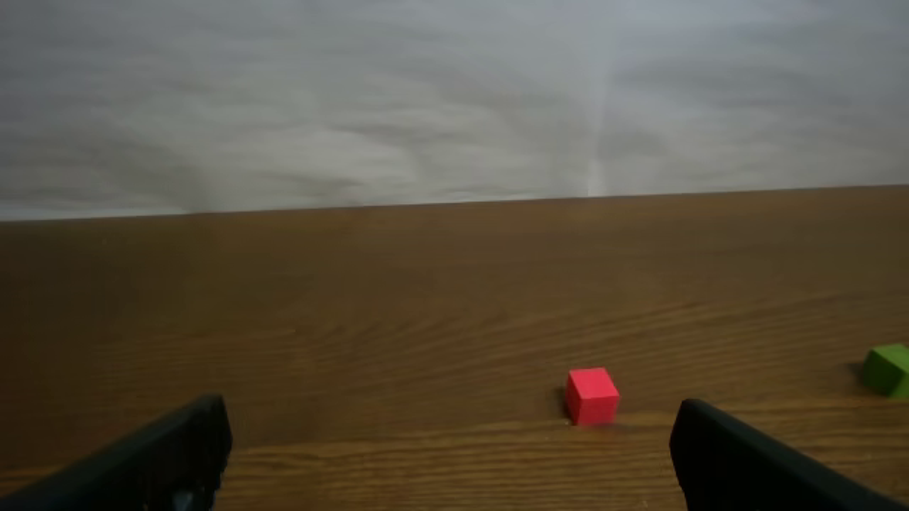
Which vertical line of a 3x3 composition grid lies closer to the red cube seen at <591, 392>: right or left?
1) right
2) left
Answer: 1
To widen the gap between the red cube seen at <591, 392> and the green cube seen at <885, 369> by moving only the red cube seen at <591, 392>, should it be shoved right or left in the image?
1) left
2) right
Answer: 1
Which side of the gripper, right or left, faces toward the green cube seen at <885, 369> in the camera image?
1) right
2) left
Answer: 1
